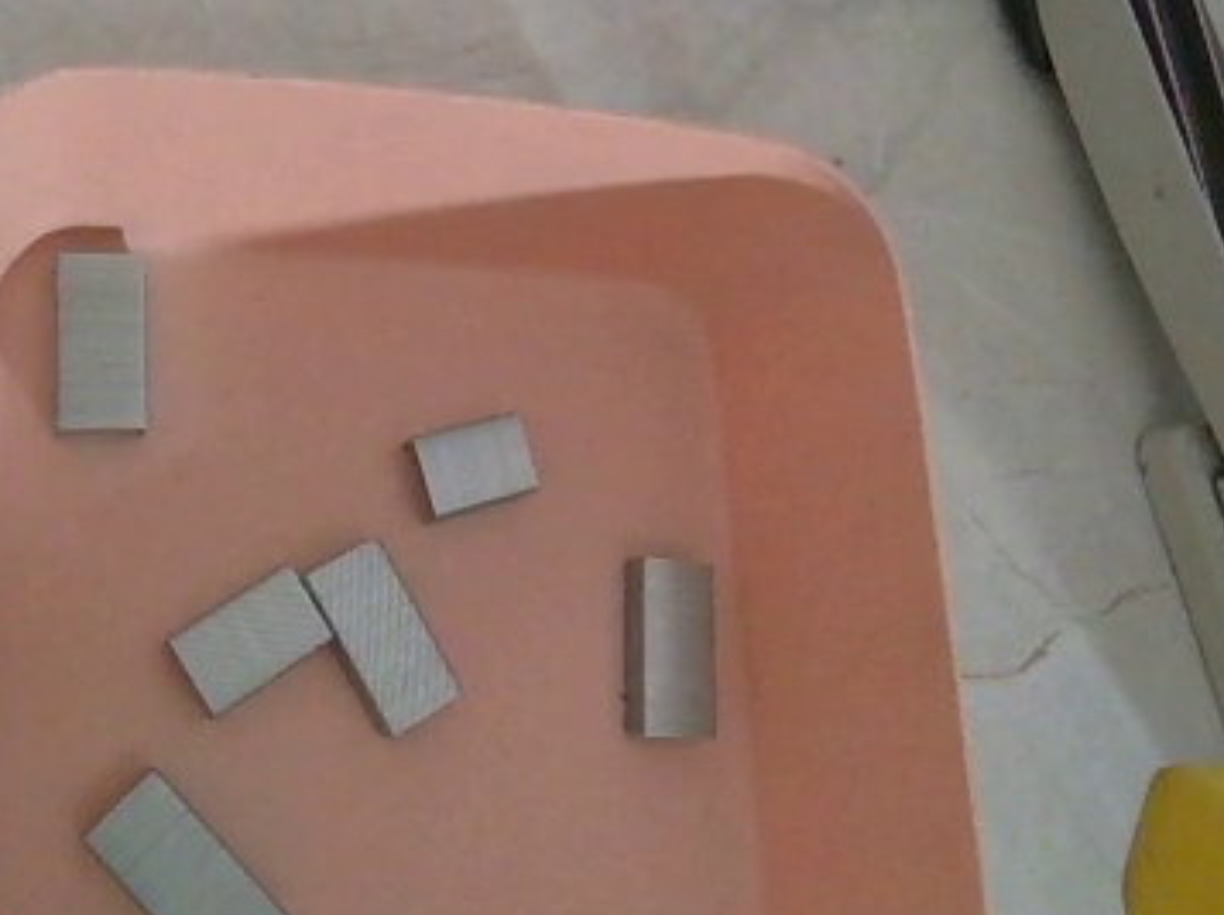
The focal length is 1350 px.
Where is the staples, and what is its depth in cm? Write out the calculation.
Location: (378, 632)
Opposite edges: (337, 556), (427, 718)
Span in the image = sqrt((427 - 337)**2 + (718 - 556)**2) = 185 px
Physical span ~ 2.6 cm
Depth = focal length * physical span / span in the image = 1350 * 2.6 / 185 = 19.0 cm
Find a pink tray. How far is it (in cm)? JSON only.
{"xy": [396, 125], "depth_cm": 17.5}
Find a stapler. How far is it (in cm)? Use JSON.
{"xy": [1150, 159], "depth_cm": 24.5}
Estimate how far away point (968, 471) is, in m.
0.238
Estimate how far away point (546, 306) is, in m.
0.218
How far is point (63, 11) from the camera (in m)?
0.208
